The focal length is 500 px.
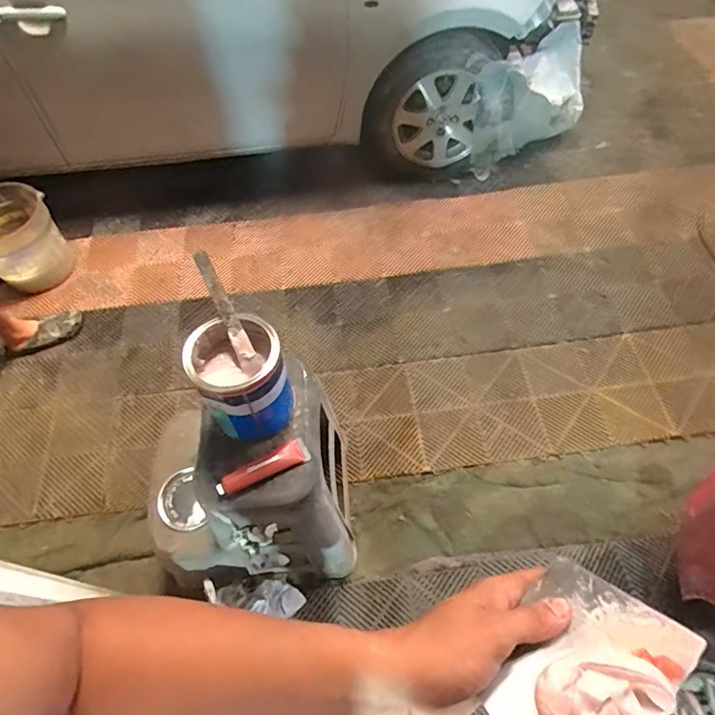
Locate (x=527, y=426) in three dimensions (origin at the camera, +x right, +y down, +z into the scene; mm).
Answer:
(546, 221, 1604)

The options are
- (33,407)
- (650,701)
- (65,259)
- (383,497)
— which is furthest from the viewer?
(65,259)

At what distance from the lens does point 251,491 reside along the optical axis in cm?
92.7

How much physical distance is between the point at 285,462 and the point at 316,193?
1577 millimetres

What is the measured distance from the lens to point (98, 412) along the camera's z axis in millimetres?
1702

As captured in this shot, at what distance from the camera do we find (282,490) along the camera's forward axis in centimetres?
91.9

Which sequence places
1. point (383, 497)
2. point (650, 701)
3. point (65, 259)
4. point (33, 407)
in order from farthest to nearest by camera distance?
point (65, 259)
point (33, 407)
point (383, 497)
point (650, 701)

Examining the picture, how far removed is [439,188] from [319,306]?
2.853 feet

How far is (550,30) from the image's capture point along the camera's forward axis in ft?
6.335

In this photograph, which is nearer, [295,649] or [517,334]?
[295,649]

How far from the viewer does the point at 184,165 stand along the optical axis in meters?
2.030

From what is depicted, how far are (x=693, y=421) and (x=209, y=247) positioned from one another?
5.995 feet

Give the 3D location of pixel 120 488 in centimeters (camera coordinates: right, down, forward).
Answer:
(-71.8, 39.7, 152.5)

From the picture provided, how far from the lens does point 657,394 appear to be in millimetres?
1630

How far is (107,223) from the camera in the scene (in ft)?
6.778

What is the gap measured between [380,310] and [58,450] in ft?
3.901

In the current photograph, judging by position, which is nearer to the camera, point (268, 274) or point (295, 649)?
point (295, 649)

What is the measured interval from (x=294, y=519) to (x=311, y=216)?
5.025 feet

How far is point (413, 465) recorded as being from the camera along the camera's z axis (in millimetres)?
1554

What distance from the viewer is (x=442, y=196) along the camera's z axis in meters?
2.327

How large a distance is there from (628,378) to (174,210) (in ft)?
6.059

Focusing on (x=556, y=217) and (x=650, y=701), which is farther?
(x=556, y=217)

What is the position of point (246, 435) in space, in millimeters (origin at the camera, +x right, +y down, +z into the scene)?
(-217, 153, 982)
